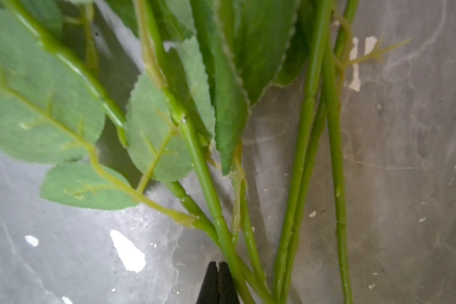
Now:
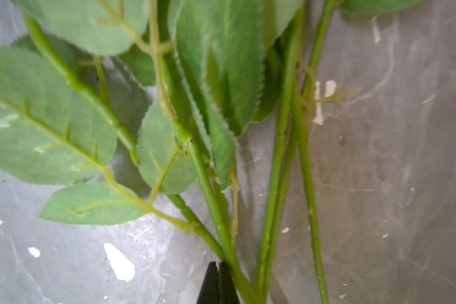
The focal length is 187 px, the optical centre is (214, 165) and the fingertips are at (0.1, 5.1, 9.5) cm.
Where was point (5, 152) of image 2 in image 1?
out of view
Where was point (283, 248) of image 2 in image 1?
[309, 234]
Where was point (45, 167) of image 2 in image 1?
[34, 144]
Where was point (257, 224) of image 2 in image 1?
[281, 208]
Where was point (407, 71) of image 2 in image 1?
out of view
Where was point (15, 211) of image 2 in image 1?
[7, 194]
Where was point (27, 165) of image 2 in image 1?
[16, 142]
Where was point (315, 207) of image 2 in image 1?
[344, 188]
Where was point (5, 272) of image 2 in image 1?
[0, 263]
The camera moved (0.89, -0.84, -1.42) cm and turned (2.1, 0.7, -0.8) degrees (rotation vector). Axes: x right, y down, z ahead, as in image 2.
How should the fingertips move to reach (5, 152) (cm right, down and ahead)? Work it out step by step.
Same point in image 1: out of view, so can't triangulate
Estimated depth ~ 7.7 cm
Right of the camera = (x - centre x) * depth / focal length = (5 - 214) * 7.7 / 187 = -8.6 cm
Down from the camera = (y - centre y) * depth / focal length = (152 - 165) * 7.7 / 187 = -0.5 cm
From the fingertips = (right, down, depth) - fingertips = (-8.6, -0.5, 7.7) - (0.1, 5.1, 9.5) = (-8.7, -5.6, -1.8) cm
Is that point where the fingertips would close? no
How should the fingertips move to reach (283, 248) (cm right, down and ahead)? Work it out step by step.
Same point in image 1: (309, 234)
Lens distortion: small
With the camera's turn undone = (309, 234) rotated by (-2.1, -0.7, 0.8) degrees = (306, 243)
Shift in x = 306 - 283 = 23 px
Pixels from centre = 306 - 214 = 92 px
Depth = (focal length * move right - pixels from centre * move ahead) / shift = (187 * 0.89 - 92 * (-1.42)) / 23 = (166.43 - (-130.64)) / 23 = 297.07 / 23 = 12.9 cm
Right of the camera ~ 4.8 cm
Down from the camera ~ 5.4 cm
From the fingertips = (right, down, depth) - fingertips = (4.8, 5.4, 12.9) - (0.1, 5.1, 9.5) = (4.7, 0.3, 3.4) cm
Is that point where the fingertips would close? no
